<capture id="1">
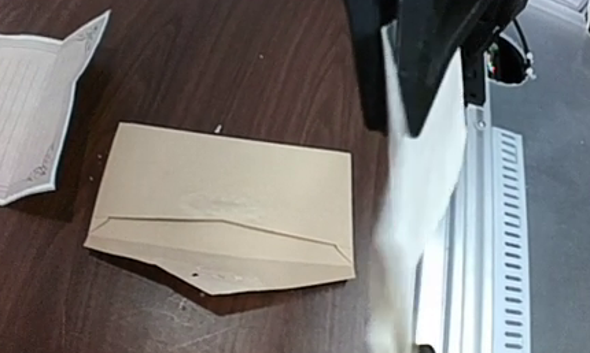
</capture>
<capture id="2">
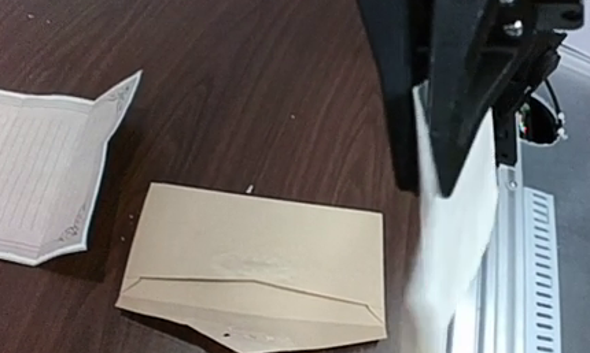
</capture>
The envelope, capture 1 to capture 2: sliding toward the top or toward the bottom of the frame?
toward the bottom
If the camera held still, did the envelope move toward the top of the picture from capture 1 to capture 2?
no
